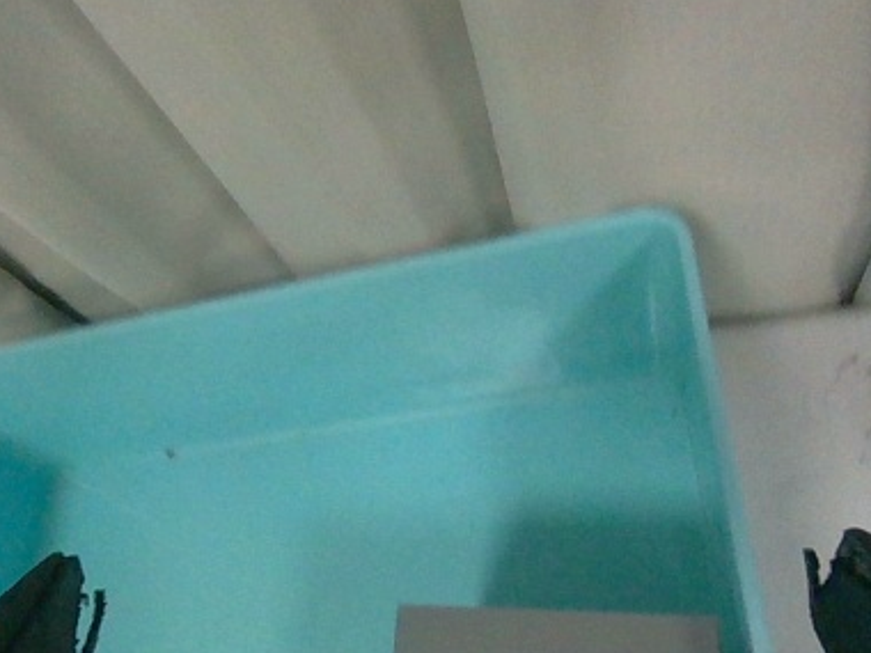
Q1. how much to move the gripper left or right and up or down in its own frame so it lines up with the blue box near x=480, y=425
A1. right 1.9 in, down 5.6 in

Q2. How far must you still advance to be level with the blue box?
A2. 9.3 in

